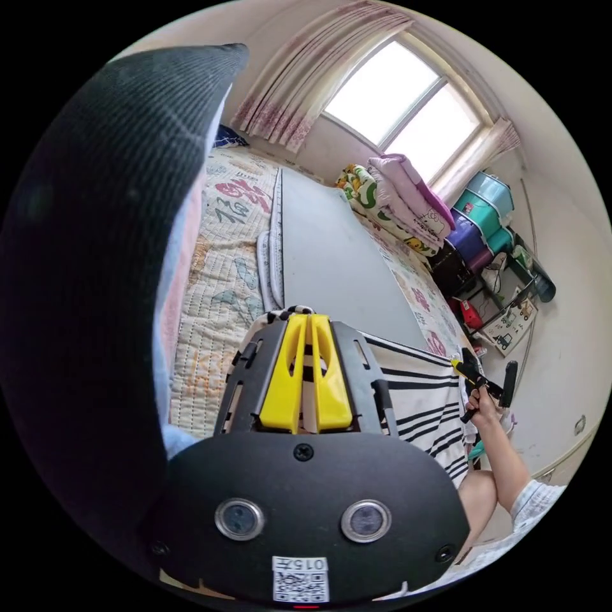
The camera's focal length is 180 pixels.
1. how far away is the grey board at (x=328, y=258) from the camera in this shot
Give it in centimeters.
It's about 47.7 centimeters away.
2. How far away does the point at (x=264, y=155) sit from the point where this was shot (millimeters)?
Depth: 1184 millimeters.
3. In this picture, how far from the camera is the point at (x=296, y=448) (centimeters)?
Maybe 4.8 centimeters.
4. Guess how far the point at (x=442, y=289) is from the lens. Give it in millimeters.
The depth is 1776 millimeters.
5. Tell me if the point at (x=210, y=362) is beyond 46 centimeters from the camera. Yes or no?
No
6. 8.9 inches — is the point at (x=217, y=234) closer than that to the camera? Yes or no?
No
